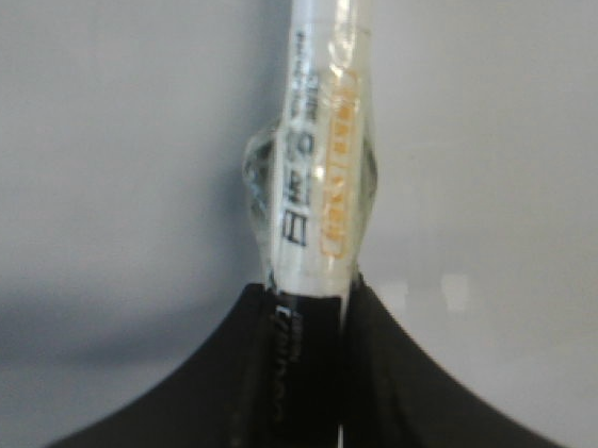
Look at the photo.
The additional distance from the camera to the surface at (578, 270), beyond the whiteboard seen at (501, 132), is 2.4 cm.
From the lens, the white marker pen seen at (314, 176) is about 10.3 cm away.
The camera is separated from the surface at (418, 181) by 15.5 cm.
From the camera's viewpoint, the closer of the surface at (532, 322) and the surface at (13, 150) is the surface at (13, 150).
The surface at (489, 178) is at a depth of 15.8 cm.
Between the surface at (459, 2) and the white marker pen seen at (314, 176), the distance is 7.1 cm.
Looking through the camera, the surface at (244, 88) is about 13.0 cm away.
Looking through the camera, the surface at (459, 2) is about 13.5 cm away.
